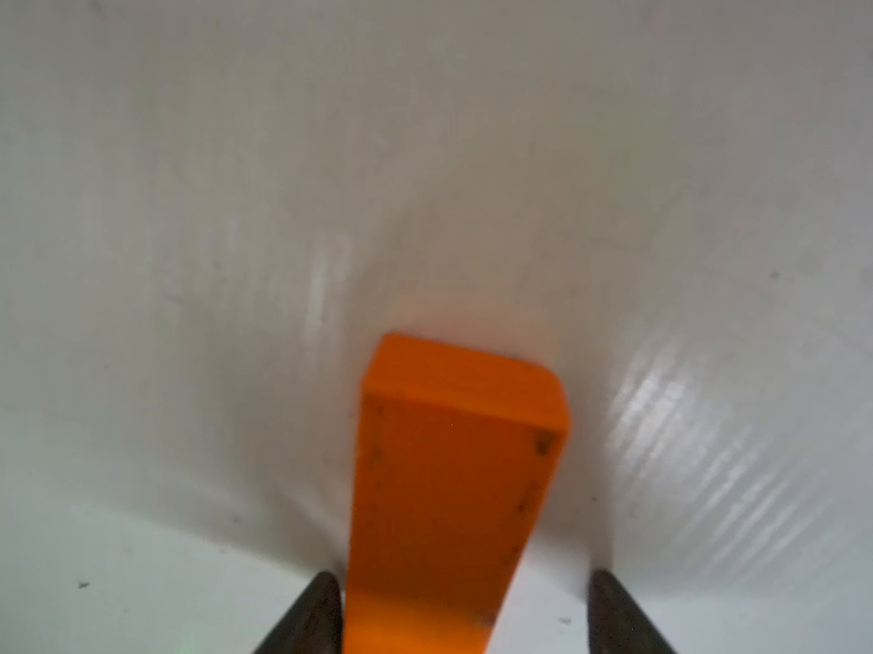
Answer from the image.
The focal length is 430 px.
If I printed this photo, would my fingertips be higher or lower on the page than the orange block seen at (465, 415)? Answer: Lower
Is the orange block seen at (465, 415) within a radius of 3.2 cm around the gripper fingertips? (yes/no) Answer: No
